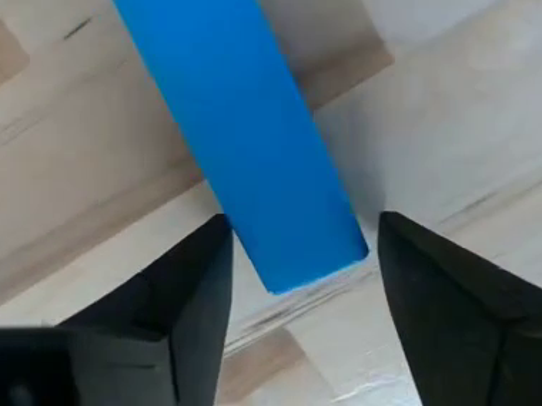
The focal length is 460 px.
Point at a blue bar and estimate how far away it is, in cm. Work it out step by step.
Pixel: (228, 94)
Edge pixels: (184, 137), (293, 82)
Apparent span = √((293 - 184)² + (137 - 82)²) = 122 px
Actual span ≈ 2.3 cm
Depth = focal length · actual span / apparent span = 460 · 2.3 / 122 = 8.7 cm
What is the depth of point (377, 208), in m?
0.110
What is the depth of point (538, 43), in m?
0.100
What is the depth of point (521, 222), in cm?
11.1
